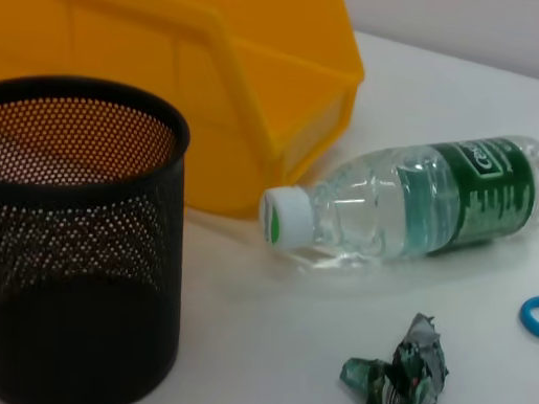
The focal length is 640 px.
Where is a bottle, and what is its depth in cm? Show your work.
Pixel: (410, 201)
Edges: (406, 148), (417, 254)
Size in pixels = √((417 − 406)² + (254 − 148)²) = 107 px
Actual size ≈ 5.7 cm
Depth = focal length × actual size / size in pixels = 640 × 5.7 / 107 = 34.1 cm
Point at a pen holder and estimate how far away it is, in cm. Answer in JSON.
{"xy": [85, 152], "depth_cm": 25.7}
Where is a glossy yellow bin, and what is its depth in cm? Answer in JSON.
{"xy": [262, 75], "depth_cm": 42.9}
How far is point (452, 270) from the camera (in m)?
0.36
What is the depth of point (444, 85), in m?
0.60
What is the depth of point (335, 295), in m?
0.33
